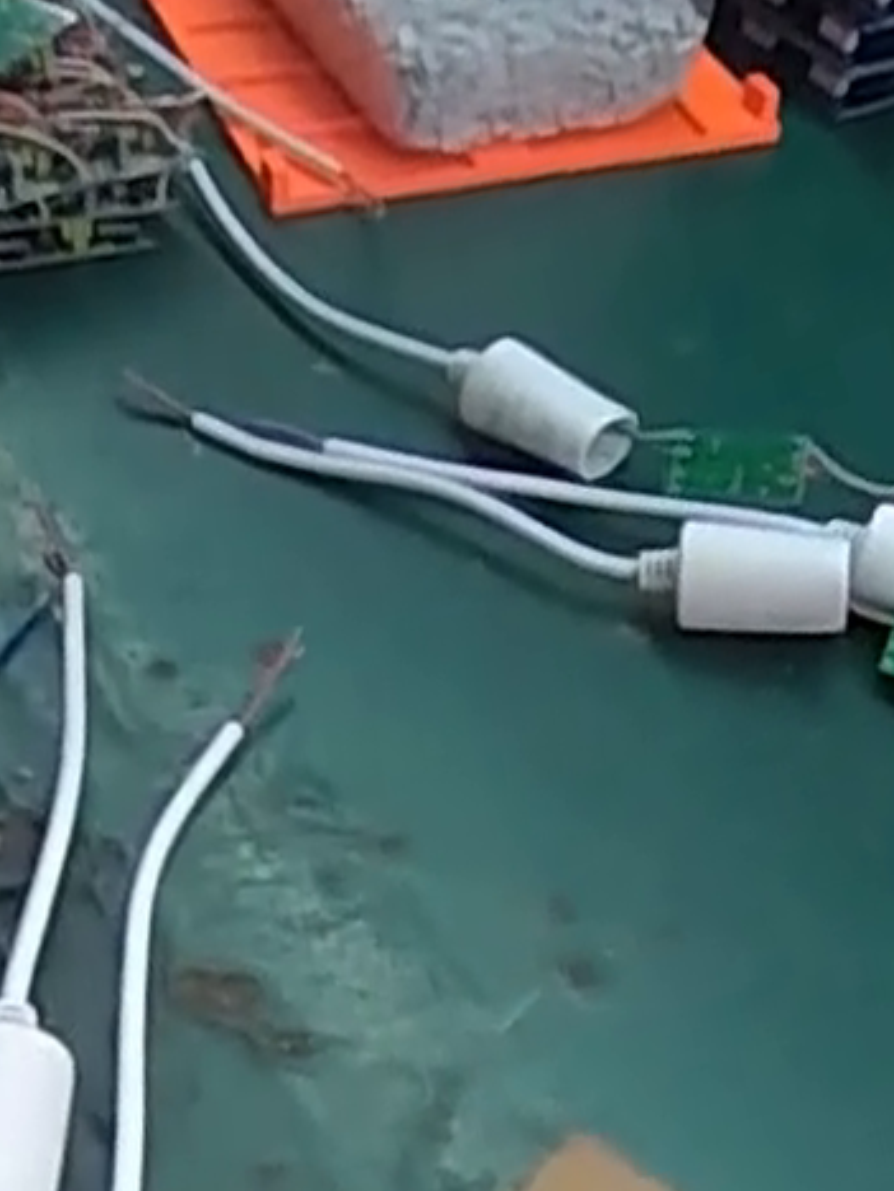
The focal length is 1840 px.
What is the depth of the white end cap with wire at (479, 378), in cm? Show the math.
Opposite edges: (191, 186), (635, 440)
Actual size ≈ 15.3 cm
Size in the image = √((635 − 191)² + (440 − 186)²) = 512 px
Distance = focal length × actual size ÷ size in the image = 1840 × 15.3 ÷ 512 = 55.0 cm
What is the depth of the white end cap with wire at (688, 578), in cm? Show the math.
Opposite edges: (127, 402), (848, 564)
Actual size ≈ 19.3 cm
Size in the image = √((848 − 127)² + (564 − 402)²) = 739 px
Distance = focal length × actual size ÷ size in the image = 1840 × 19.3 ÷ 739 = 48.1 cm
